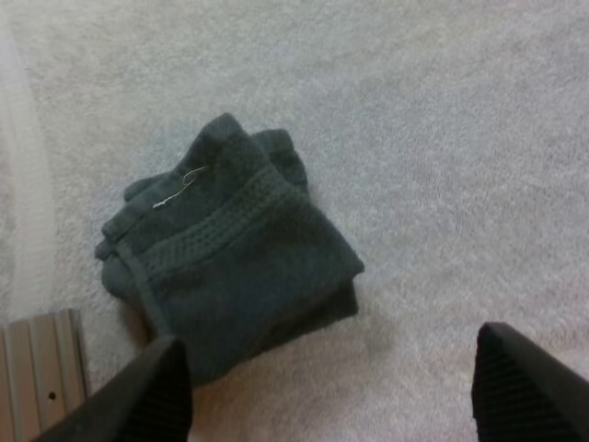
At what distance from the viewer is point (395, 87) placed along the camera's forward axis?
440 mm

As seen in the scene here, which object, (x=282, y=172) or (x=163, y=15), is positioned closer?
(x=282, y=172)

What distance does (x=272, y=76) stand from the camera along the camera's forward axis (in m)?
0.451

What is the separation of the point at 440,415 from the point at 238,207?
194mm

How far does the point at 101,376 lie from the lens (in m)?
0.402

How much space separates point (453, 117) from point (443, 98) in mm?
17

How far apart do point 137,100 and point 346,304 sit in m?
0.236

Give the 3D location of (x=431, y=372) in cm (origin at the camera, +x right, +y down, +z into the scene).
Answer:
(8.5, 9.7, 38.5)

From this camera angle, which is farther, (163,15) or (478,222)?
(163,15)

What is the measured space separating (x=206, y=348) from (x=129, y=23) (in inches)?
11.27

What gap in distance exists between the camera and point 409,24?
17.80 inches

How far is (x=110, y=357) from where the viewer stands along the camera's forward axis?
405 millimetres

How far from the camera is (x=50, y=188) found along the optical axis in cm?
44.0

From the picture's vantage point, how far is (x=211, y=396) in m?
0.393

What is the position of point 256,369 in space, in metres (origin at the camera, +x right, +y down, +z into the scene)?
(-0.035, 0.097, 0.395)

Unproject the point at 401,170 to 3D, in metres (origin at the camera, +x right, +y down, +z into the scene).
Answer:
(0.072, -0.045, 0.423)

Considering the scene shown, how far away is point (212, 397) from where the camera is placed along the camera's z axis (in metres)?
0.392

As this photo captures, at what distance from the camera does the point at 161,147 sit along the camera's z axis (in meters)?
0.443

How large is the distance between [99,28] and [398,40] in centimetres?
24.8

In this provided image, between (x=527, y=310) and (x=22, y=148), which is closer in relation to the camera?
(x=527, y=310)

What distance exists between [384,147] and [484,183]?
7.8 cm
